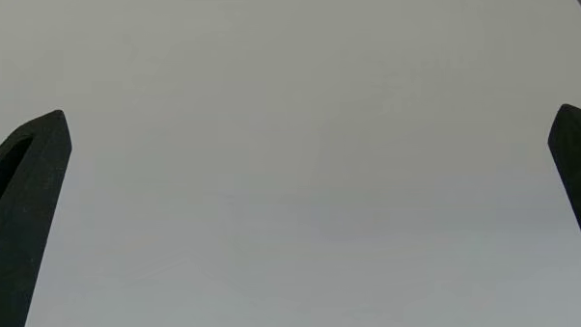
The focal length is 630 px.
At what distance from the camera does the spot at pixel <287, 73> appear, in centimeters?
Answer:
~46.0 centimeters
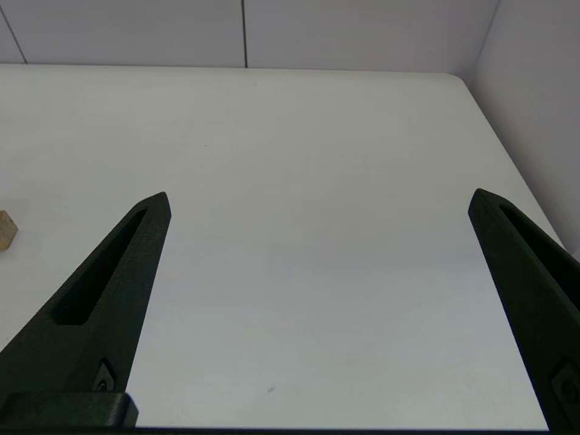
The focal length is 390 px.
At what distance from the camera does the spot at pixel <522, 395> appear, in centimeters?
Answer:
~27.6 centimeters
